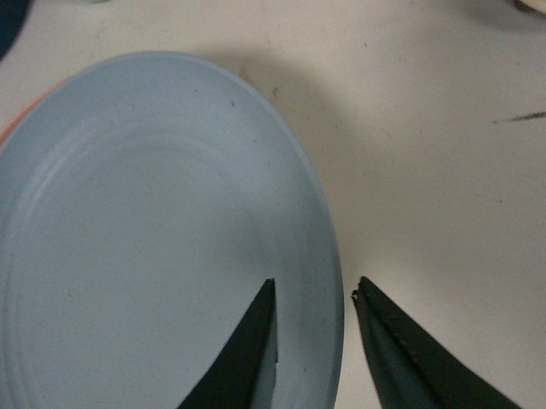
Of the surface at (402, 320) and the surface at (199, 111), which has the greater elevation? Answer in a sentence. The one that's higher is the surface at (402, 320).
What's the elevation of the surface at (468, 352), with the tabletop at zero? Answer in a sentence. The surface at (468, 352) is 0 inches above the tabletop.
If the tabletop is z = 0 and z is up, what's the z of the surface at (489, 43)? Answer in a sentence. Relative to the tabletop, the height of the surface at (489, 43) is 0 inches.
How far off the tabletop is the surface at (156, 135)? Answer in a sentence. Measured up from the tabletop, the surface at (156, 135) is at 1 inch.
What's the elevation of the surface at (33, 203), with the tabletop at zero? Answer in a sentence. The surface at (33, 203) is 1 inch above the tabletop.
